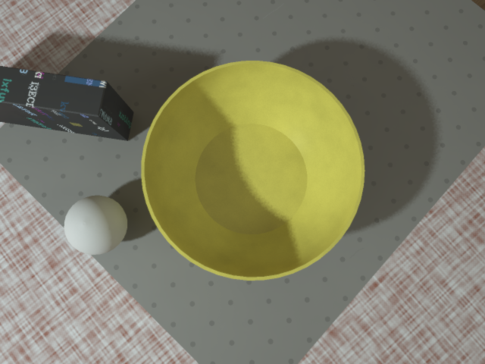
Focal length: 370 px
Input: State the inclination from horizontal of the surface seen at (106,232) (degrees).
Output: Approximately 43 degrees
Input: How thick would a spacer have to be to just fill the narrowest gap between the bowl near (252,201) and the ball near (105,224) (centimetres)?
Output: Approximately 3.2 centimeters
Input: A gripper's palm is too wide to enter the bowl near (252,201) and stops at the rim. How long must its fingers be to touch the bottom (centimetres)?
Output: Approximately 5.1 centimeters
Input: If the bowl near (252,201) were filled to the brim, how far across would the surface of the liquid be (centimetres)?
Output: Approximately 14.7 centimeters
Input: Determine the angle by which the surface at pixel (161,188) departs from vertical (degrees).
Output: Approximately 26 degrees
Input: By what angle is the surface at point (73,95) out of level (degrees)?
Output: Approximately 0 degrees
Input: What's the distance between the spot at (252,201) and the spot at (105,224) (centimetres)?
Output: Approximately 11.2 centimeters
